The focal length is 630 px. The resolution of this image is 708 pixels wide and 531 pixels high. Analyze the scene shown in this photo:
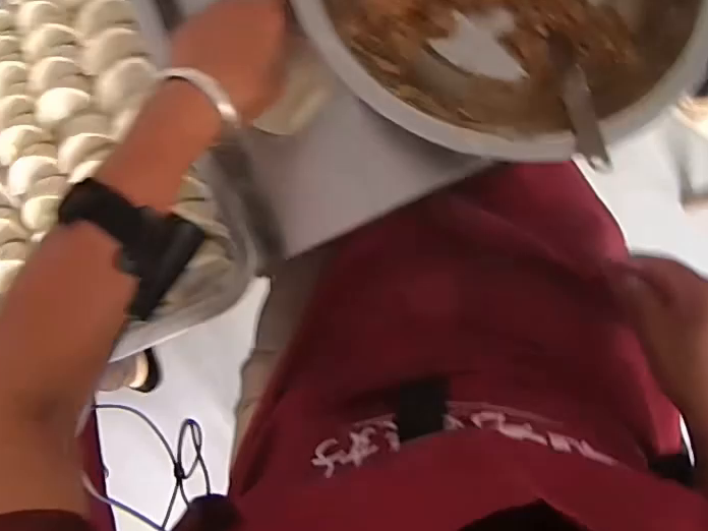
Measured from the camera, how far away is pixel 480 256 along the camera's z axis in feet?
1.671

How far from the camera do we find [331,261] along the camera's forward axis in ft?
1.780

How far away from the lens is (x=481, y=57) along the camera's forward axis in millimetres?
427

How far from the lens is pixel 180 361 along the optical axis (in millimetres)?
1178

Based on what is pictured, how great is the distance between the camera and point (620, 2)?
0.399 m

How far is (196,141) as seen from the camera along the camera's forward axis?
1.088 feet

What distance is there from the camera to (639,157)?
1033mm

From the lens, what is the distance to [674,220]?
1019 mm

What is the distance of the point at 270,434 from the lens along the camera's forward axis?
484mm
